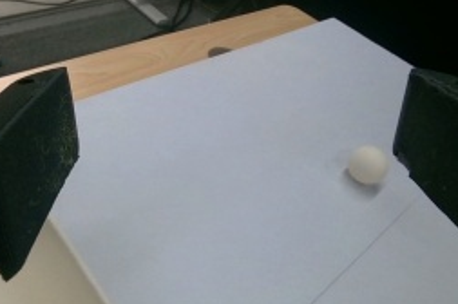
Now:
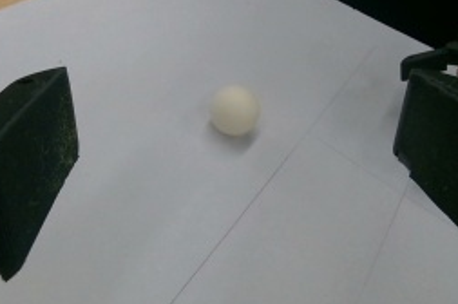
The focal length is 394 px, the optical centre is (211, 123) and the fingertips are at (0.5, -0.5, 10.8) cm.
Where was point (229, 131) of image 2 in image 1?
[362, 179]
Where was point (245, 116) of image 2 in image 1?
[377, 169]
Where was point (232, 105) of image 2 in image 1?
[367, 160]
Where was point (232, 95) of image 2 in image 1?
[367, 152]
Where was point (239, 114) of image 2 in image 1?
[373, 167]
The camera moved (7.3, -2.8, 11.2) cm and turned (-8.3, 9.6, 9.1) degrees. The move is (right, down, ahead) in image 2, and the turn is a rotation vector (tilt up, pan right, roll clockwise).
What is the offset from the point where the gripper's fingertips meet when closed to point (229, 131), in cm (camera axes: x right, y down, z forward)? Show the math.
Same point in image 1: (362, 179)
Lens distortion: small
With the camera's turn undone = (362, 179) rotated by (8.3, -9.6, -9.1) degrees = (292, 102)
Disparity in x = 292 - 229 = 63 px
Pixels from centre = 292 - 211 = 81 px
Depth = (focal length * move right - pixels from centre * move ahead) / disparity = (394 * 7.3 - 81 * 11.2) / 63 = (2876.2 - 907.2) / 63 = 1969 / 63 = 31.3 cm
Right of the camera = (x - centre x) * depth / focal length = (229 - 211) * 31.3 / 394 = 1.4 cm
Down from the camera = (y - centre y) * depth / focal length = (131 - 123) * 31.3 / 394 = 0.6 cm
From the fingertips = (right, down, depth) - fingertips = (1.4, 0.6, 31.3) - (0.5, -0.5, 10.8) = (0.9, 1.1, 20.5) cm
Between the fingers? no
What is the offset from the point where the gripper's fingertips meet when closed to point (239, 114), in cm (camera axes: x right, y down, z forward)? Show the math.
Same point in image 1: (373, 167)
Lens distortion: small
With the camera's turn undone = (373, 167) rotated by (8.3, -9.6, -9.1) degrees = (300, 89)
Disparity in x = 300 - 239 = 61 px
Pixels from centre = 300 - 211 = 89 px
Depth = (focal length * move right - pixels from centre * move ahead) / disparity = (394 * 7.3 - 89 * 11.2) / 61 = (2876.2 - 996.8) / 61 = 1879.4 / 61 = 30.8 cm
Right of the camera = (x - centre x) * depth / focal length = (239 - 211) * 30.8 / 394 = 2.2 cm
Down from the camera = (y - centre y) * depth / focal length = (114 - 123) * 30.8 / 394 = -0.7 cm
From the fingertips = (right, down, depth) - fingertips = (2.2, -0.7, 30.8) - (0.5, -0.5, 10.8) = (1.7, -0.2, 20.0) cm
Between the fingers? no
